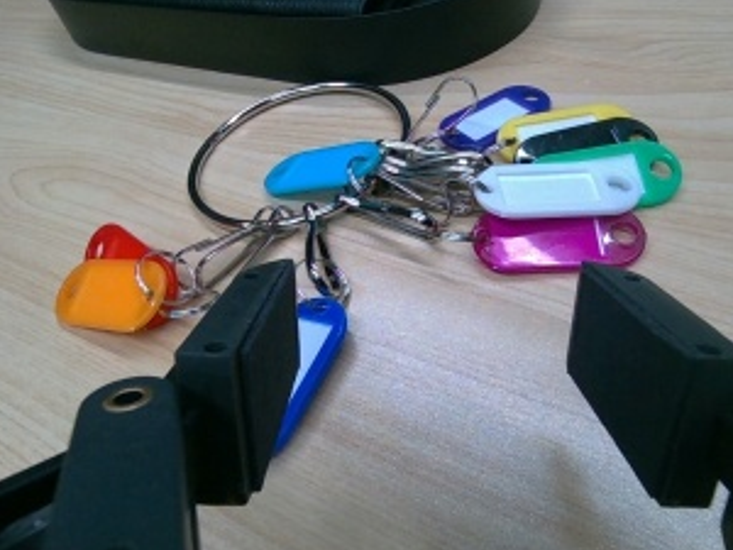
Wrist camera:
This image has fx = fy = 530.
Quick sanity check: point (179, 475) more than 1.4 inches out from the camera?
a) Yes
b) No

a)

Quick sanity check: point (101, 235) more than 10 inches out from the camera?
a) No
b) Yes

a)

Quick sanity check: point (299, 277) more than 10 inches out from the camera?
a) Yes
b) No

b)

